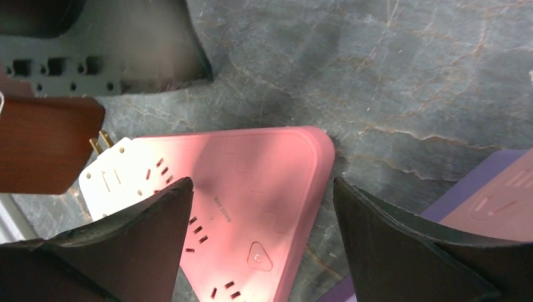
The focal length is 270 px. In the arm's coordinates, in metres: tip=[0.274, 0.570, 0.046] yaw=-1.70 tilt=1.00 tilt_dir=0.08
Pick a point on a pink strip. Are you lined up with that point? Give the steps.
Pink strip: pixel (276, 157)
Where the gripper would land if lowered vertically: (263, 183)
Offset right in the image ≈ 0.011 m
Offset up in the image ≈ 0.014 m
Image right, in the arm's axes = (cos(yaw), sin(yaw)) = (cos(-1.70), sin(-1.70)) = (-0.129, -0.992)
Image up, in the arm's axes = (-sin(yaw), cos(yaw)) = (0.992, -0.129)
Move = offset right · image right + offset up · image up = 0.011 · (-0.129, -0.992) + 0.014 · (0.992, -0.129) = (0.012, -0.013) m
Goal = tip + move = (0.274, 0.570) + (0.012, -0.013) = (0.286, 0.557) m
Length of the move = √(0.012² + (-0.013)²) = 0.018 m
Lined up (within 0.02 m)? 0.018 < 0.02, so yes
